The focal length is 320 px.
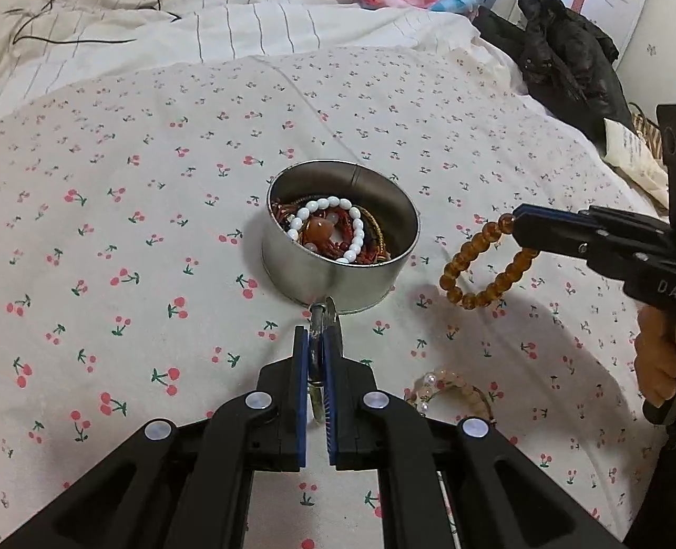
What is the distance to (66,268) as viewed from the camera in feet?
0.50

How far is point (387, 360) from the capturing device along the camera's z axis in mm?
190

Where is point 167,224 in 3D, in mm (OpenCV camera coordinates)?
(-117, -34, 200)

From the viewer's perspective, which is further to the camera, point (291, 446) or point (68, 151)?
point (68, 151)

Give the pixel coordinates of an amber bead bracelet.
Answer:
(480, 265)

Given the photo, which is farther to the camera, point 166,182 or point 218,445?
point 166,182

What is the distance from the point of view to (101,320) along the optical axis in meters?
0.15

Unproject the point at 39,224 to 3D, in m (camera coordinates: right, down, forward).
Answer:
(-0.211, -0.033, 0.155)

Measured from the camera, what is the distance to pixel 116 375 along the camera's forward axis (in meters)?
0.14

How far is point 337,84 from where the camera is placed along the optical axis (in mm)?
370

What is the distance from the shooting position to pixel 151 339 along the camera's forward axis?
153 millimetres

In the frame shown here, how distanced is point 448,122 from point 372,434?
0.42m

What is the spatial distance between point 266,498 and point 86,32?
0.71m

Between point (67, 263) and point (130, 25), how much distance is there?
553mm

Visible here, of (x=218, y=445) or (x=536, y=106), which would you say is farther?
(x=536, y=106)

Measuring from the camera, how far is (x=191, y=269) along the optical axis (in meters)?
0.19

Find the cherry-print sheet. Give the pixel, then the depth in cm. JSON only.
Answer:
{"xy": [102, 239], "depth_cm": 17.5}

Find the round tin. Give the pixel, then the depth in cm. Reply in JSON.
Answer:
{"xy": [338, 276], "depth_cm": 17.4}

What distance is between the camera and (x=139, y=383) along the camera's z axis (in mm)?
138

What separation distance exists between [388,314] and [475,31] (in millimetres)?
1031
